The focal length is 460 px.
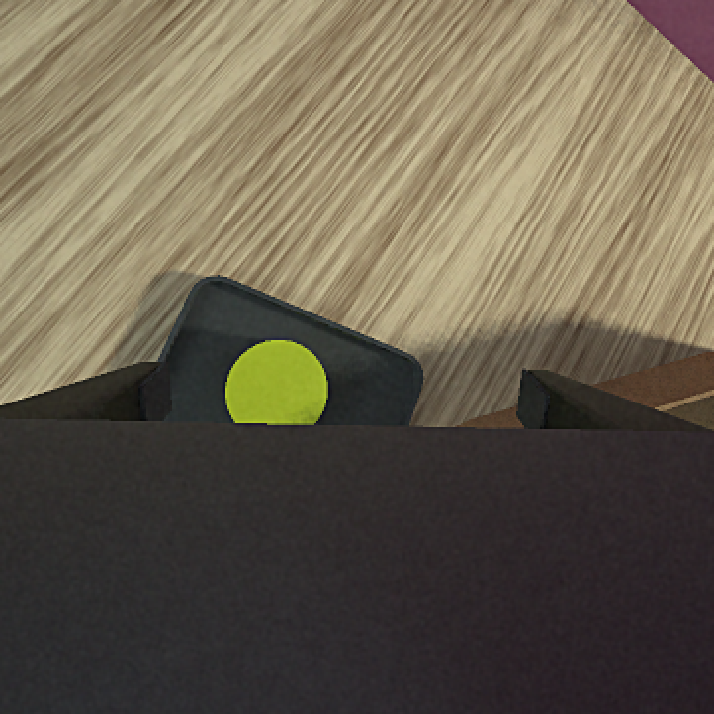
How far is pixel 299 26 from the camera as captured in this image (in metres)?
0.231

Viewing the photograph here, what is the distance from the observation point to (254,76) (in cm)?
22.5

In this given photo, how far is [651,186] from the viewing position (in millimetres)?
288

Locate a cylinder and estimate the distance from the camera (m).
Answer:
(277, 384), 0.204 m

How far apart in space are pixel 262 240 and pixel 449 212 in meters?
0.105

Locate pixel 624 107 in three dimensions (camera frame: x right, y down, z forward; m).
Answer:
(0.174, -0.164, 0.284)

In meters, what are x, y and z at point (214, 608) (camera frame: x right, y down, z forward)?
(-0.011, 0.019, 0.038)

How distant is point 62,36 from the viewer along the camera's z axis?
202 millimetres

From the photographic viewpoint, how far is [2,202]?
0.649ft

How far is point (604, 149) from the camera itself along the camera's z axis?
279 mm

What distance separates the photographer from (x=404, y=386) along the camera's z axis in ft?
0.793

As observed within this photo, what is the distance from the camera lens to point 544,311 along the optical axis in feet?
0.876
